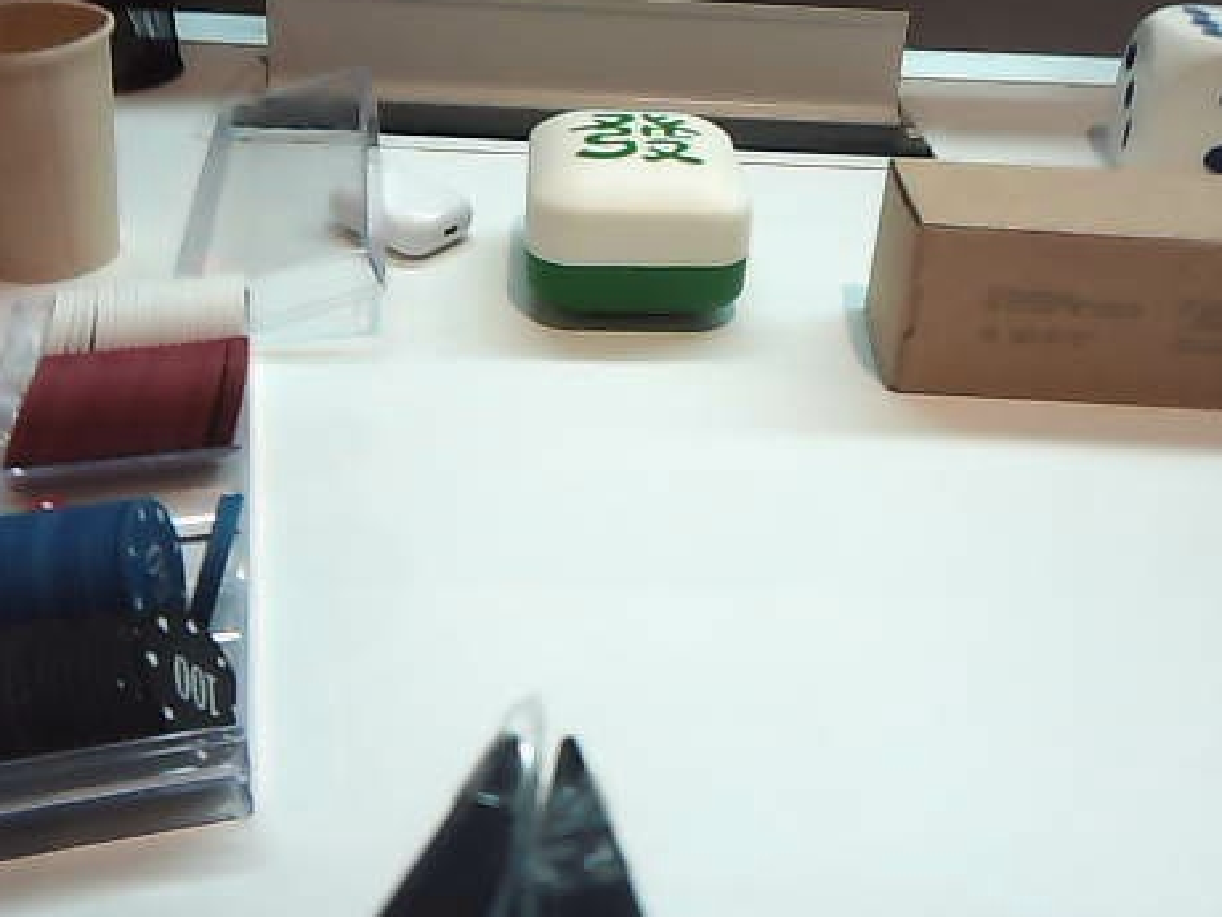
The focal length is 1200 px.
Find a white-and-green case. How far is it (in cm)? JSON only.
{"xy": [633, 219], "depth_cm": 44.3}
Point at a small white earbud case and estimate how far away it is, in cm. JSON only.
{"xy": [410, 219], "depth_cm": 50.4}
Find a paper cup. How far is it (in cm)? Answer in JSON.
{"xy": [19, 134], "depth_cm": 44.3}
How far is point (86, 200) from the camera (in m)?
0.473
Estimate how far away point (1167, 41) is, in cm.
59.9
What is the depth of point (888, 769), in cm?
29.1
